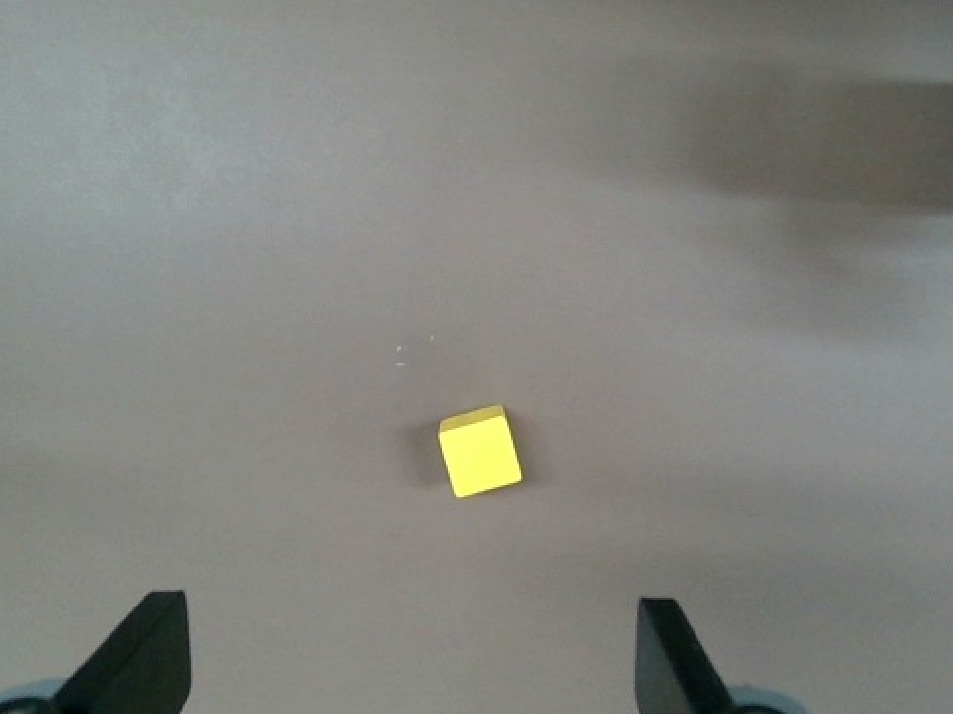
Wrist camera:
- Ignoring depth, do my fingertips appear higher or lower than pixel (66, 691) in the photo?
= higher
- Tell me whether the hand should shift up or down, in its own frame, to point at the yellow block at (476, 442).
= down
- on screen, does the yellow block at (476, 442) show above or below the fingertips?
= above
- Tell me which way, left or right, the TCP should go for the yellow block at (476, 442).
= right
